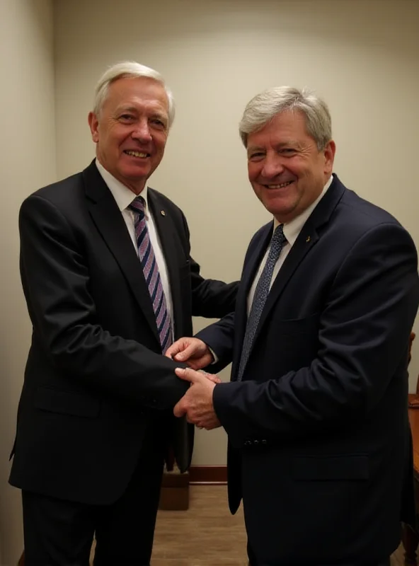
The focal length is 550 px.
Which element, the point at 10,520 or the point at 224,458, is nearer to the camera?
the point at 10,520

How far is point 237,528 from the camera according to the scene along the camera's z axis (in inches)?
112

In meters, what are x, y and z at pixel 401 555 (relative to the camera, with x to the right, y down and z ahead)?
(0.89, 1.26, 2.54)

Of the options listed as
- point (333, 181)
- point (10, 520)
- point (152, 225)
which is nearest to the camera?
point (333, 181)

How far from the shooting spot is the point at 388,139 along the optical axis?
3.12m

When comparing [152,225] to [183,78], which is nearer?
[152,225]

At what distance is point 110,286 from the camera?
5.04 feet

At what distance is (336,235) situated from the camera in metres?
1.33

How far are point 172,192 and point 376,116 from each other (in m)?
1.23

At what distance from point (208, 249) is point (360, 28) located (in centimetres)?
148

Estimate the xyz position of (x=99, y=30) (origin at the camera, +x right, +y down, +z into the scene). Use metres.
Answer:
(-0.60, -1.38, 2.99)

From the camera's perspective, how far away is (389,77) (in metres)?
3.06

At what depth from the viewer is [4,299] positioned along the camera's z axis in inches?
81.1

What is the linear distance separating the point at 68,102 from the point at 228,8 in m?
1.02

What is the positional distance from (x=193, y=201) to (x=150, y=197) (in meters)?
1.24

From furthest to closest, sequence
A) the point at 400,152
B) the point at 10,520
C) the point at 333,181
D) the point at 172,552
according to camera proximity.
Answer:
1. the point at 400,152
2. the point at 172,552
3. the point at 10,520
4. the point at 333,181

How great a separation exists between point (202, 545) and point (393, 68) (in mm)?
2730

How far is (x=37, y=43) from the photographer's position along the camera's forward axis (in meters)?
2.60

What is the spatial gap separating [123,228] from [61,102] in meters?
1.74

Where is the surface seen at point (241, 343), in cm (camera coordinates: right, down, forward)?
(10, 18, 164)

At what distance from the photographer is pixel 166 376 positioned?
1.52m

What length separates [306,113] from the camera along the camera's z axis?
1418mm

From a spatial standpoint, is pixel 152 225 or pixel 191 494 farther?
pixel 191 494
